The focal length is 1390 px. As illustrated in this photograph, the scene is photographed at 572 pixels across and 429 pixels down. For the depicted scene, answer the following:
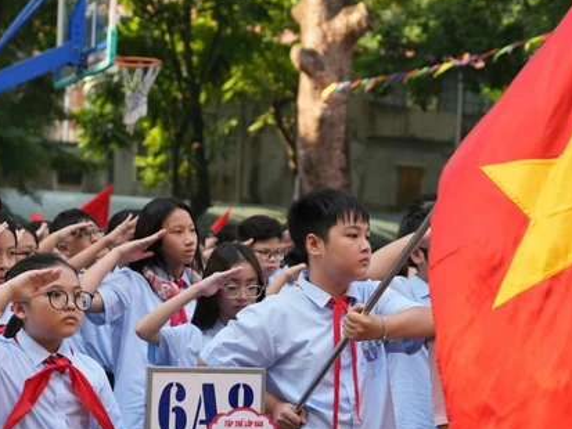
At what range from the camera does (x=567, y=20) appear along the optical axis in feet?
12.5

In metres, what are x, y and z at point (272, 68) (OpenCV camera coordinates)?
(-0.27, -2.76, 26.28)

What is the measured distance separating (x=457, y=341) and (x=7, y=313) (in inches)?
137

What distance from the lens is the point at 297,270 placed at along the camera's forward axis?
5892mm

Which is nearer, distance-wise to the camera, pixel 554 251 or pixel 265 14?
pixel 554 251

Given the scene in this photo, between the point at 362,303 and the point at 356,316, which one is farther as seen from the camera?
the point at 362,303

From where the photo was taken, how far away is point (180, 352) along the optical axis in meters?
6.61

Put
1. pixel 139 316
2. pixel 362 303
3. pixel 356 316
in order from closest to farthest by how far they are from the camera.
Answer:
pixel 356 316, pixel 362 303, pixel 139 316

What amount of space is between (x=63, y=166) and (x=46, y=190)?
26.1 feet

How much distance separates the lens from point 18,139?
65.2 feet

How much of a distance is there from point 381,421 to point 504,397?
6.47 ft

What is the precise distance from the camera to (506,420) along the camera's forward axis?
3363 millimetres

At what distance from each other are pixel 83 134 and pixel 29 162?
3691 millimetres

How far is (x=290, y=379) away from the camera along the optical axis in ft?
17.2

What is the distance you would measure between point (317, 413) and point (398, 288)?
4.99ft

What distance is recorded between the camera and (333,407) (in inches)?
204

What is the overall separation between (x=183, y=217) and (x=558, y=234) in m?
3.70

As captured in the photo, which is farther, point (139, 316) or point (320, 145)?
point (320, 145)

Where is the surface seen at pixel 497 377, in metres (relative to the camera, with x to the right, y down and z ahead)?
(0.51, 0.40, 3.41)

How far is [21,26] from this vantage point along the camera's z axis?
18.9 metres

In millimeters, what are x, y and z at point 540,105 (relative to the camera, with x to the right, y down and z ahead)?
(663, -283, 3674)

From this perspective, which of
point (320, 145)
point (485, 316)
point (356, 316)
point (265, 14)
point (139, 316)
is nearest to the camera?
point (485, 316)

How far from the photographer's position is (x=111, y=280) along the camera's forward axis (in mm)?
7025
